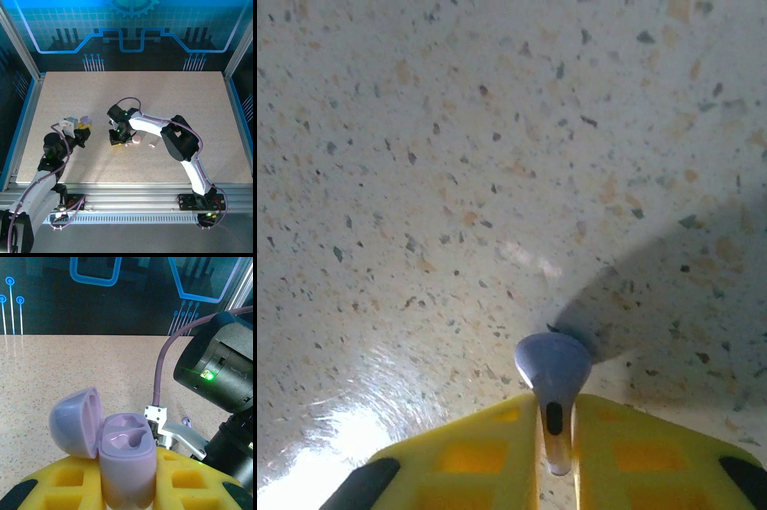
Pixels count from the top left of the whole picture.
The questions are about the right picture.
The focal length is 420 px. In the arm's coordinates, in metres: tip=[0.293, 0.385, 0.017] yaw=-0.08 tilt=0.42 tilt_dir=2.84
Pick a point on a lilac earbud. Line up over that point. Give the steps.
Lilac earbud: at (551, 368)
Where the gripper would land: (556, 414)
Offset right in the picture ≈ 0.001 m
Offset up in the picture ≈ 0.016 m
Picture right, in the arm's axes = (cos(yaw), sin(yaw)) = (cos(-0.08), sin(-0.08)) = (0.997, -0.080)
Picture up, in the arm's axes = (-sin(yaw), cos(yaw)) = (0.080, 0.997)
Move = offset right × picture right + offset up × picture up = 0.001 × (0.997, -0.080) + 0.016 × (0.080, 0.997) = (0.002, 0.016) m
Goal = tip + move = (0.293, 0.385) + (0.002, 0.016) = (0.295, 0.401) m
Length of the move = √(0.002² + 0.016²) = 0.016 m
Lined up already (within 0.02 m)? 0.016 < 0.02, so yes
